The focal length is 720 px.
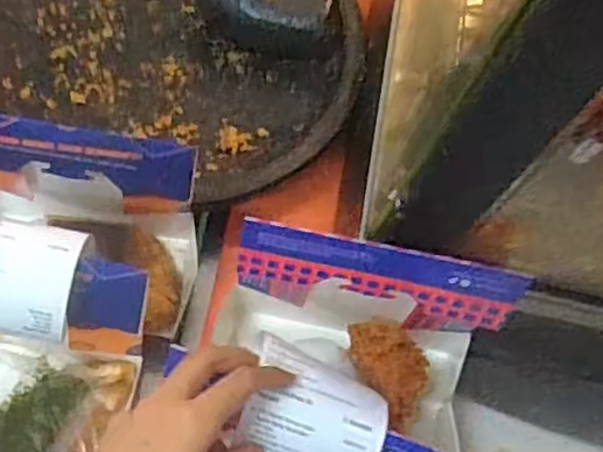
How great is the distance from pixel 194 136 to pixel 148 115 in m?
0.05

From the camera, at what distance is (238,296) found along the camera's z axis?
593mm

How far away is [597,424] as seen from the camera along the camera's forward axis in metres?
0.63

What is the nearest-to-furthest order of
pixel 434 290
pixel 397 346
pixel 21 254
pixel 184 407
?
pixel 184 407 < pixel 21 254 < pixel 434 290 < pixel 397 346

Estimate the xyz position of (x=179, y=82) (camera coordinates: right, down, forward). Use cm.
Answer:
(-11.5, -13.2, 67.1)

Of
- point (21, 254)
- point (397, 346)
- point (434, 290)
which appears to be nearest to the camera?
point (21, 254)

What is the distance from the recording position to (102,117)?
632mm

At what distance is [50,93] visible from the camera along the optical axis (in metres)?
0.63

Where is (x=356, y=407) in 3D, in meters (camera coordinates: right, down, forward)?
(0.030, 0.104, 0.416)

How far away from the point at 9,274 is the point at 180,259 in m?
0.21

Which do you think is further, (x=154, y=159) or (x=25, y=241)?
(x=154, y=159)

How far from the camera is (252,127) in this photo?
64.0 cm

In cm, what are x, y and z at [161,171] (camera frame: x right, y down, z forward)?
(-9.7, -3.7, 49.1)

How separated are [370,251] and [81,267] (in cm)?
18.4

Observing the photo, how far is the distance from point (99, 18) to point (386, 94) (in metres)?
0.29

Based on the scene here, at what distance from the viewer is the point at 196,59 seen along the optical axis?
0.69 meters

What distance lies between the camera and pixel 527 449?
1.972ft

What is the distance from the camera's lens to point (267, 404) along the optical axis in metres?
0.41

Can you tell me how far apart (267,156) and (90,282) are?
23.7 centimetres

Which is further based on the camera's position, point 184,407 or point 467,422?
point 467,422

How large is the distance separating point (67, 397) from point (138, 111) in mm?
273

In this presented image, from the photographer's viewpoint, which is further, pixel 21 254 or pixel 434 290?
pixel 434 290

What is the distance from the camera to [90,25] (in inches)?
26.79
